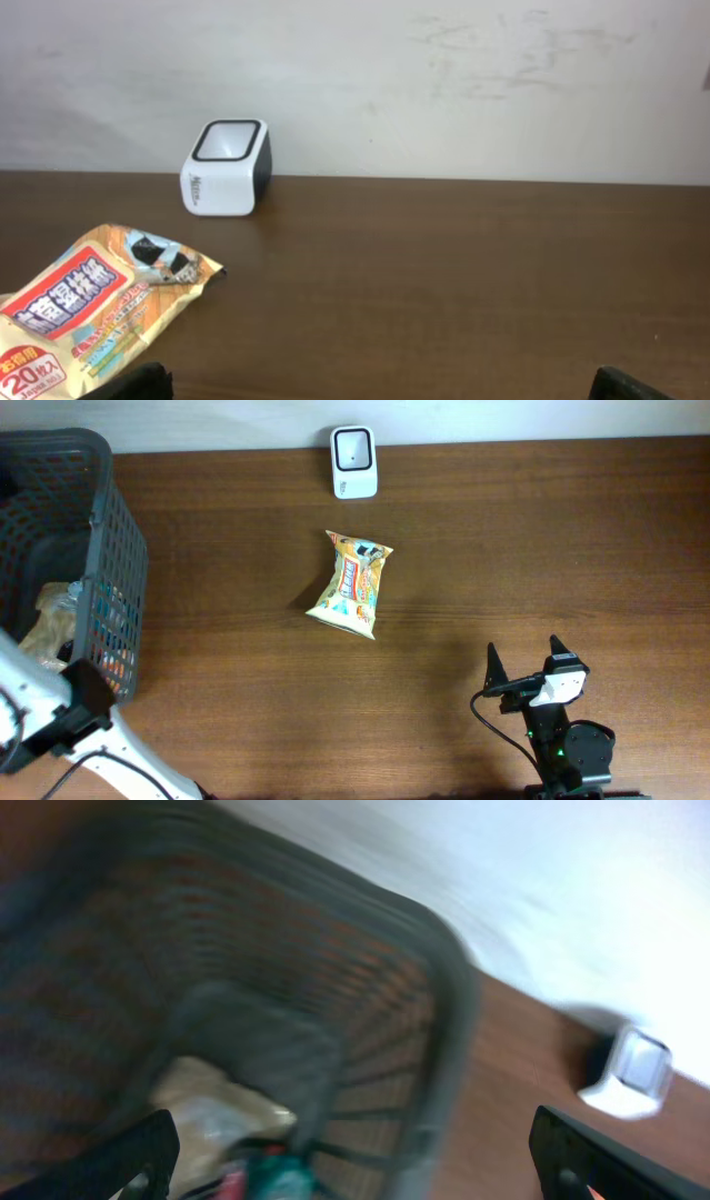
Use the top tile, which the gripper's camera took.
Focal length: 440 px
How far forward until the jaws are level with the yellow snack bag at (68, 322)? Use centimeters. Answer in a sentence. The axial distance from the jaws to the yellow snack bag at (68, 322) is 18.3 cm.
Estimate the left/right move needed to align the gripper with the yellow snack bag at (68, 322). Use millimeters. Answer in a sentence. The lateral offset of the yellow snack bag at (68, 322) from the gripper fingertips is 226 mm to the left.
